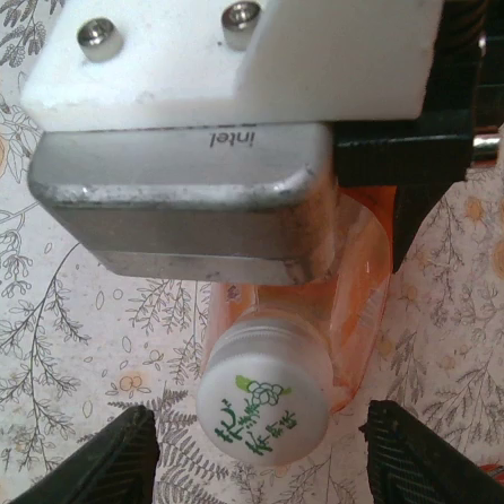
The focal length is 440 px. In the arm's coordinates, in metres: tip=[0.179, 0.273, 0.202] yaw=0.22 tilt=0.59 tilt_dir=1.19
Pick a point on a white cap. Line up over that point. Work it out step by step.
White cap: at (264, 392)
Where the gripper would land: (261, 422)
Offset right in the picture ≈ 0.000 m
Offset up in the picture ≈ 0.008 m
Picture right, in the arm's axes = (cos(yaw), sin(yaw)) = (cos(0.22), sin(0.22)) = (0.976, 0.218)
Picture up, in the arm's axes = (-sin(yaw), cos(yaw)) = (-0.218, 0.976)
Move = offset right × picture right + offset up × picture up = 0.000 × (0.976, 0.218) + 0.008 × (-0.218, 0.976) = (-0.002, 0.008) m
Goal = tip + move = (0.179, 0.273) + (-0.002, 0.008) = (0.177, 0.281) m
Distance to move = √((-0.002)² + 0.008²) = 0.008 m
Lined up already (within 0.02 m)? 0.008 < 0.02, so yes
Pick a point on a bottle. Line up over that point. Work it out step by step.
Bottle: at (287, 347)
Where the gripper would land: (261, 422)
Offset right in the picture ≈ 0.005 m
Offset up in the picture ≈ 0.017 m
Picture right, in the arm's axes = (cos(yaw), sin(yaw)) = (cos(0.22), sin(0.22)) = (0.976, 0.218)
Picture up, in the arm's axes = (-sin(yaw), cos(yaw)) = (-0.218, 0.976)
Move = offset right × picture right + offset up × picture up = 0.005 × (0.976, 0.218) + 0.017 × (-0.218, 0.976) = (0.001, 0.018) m
Goal = tip + move = (0.179, 0.273) + (0.001, 0.018) = (0.180, 0.291) m
Distance to move = √(0.001² + 0.018²) = 0.018 m
Lined up already (within 0.02 m)? 0.018 < 0.02, so yes
